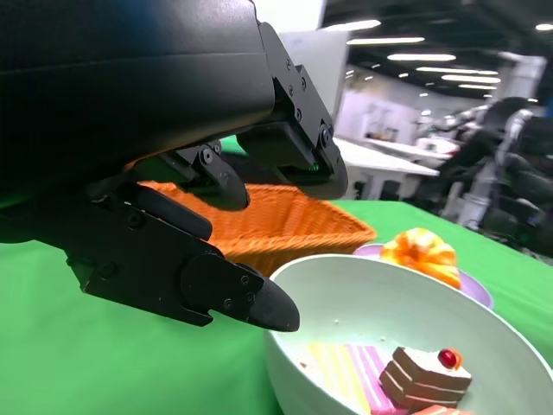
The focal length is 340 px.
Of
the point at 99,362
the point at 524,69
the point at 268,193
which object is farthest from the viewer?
the point at 524,69

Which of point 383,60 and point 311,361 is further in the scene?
point 383,60

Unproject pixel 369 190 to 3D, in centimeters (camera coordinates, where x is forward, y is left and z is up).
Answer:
(142.1, -36.4, 7.2)

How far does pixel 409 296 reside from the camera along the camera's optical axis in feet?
1.090

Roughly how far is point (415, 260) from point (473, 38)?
19.663 feet

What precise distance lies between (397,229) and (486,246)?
215 mm

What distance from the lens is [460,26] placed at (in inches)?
199.47

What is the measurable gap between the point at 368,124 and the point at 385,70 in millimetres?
893

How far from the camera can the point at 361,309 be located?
34.0 cm

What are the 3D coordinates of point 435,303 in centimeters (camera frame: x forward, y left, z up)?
(31.9, -14.5, -9.0)

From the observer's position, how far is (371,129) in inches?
224.18

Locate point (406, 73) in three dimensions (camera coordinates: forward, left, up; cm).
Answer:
(538.4, -198.9, 214.7)

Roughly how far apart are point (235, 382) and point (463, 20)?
6.249m

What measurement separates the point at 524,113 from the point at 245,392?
2.308m

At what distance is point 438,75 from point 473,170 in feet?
13.045

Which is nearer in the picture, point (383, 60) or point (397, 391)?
point (397, 391)

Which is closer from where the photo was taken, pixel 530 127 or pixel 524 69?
pixel 524 69

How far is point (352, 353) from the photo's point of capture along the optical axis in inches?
11.71

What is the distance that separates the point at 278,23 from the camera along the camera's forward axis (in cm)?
214.8

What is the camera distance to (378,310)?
13.31 inches

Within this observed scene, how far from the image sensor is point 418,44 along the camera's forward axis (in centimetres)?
525.7

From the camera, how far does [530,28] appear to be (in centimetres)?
486.4

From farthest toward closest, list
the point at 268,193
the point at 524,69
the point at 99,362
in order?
the point at 524,69 → the point at 268,193 → the point at 99,362
